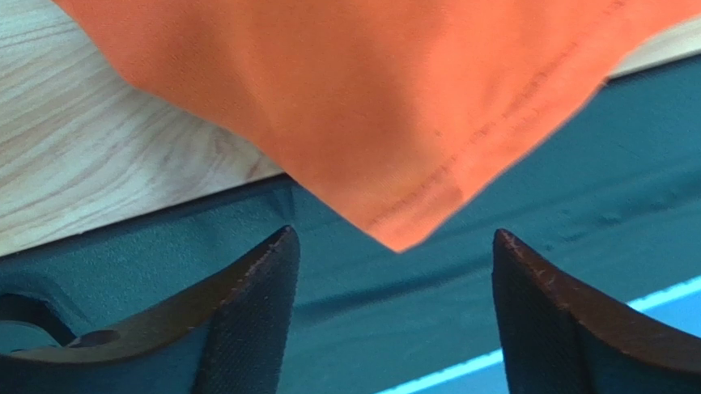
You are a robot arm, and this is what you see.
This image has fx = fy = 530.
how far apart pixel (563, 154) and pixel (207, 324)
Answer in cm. 12.7
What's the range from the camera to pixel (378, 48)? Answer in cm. 12.7
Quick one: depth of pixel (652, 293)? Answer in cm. 22.5
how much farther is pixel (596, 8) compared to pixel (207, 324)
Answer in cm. 5.2
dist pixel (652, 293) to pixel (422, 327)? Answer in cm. 10.9
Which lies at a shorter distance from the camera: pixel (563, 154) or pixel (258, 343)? pixel (258, 343)
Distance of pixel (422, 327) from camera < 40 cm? Yep.
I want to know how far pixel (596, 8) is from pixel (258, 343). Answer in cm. 12.0
